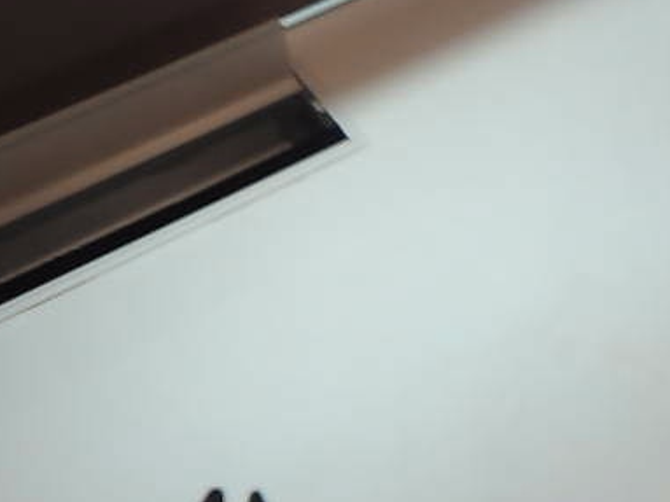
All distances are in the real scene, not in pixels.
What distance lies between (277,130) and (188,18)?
0.113 m

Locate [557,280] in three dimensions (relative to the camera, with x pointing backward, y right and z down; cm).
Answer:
(-54.1, 14.9, 2.0)

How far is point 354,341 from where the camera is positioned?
1.728 feet

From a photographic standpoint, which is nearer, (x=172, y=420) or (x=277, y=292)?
(x=172, y=420)

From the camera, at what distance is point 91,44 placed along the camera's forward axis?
1.928ft

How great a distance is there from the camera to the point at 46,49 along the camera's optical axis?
570mm

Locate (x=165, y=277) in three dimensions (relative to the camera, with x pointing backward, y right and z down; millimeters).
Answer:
(-566, -121, 19)

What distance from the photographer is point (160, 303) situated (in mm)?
554

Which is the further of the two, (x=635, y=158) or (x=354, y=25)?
(x=354, y=25)

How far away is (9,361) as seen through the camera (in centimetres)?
53.8

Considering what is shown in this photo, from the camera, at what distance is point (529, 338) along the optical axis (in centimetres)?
52.0

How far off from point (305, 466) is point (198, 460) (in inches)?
2.58

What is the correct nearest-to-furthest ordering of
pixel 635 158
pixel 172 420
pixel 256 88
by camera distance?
pixel 172 420 → pixel 635 158 → pixel 256 88

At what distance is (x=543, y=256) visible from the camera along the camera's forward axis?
0.552 meters

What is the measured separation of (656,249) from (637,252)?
13mm

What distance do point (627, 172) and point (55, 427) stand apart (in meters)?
0.434

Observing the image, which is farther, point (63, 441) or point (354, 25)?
point (354, 25)

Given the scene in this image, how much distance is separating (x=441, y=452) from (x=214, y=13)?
0.377 meters

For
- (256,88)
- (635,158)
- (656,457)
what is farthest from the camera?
(256,88)

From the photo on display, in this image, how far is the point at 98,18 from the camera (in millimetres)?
573

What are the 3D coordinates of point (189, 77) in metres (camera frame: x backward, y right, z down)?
(-0.618, -0.115, -0.137)

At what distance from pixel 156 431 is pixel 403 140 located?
284 millimetres

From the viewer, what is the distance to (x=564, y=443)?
0.481 m
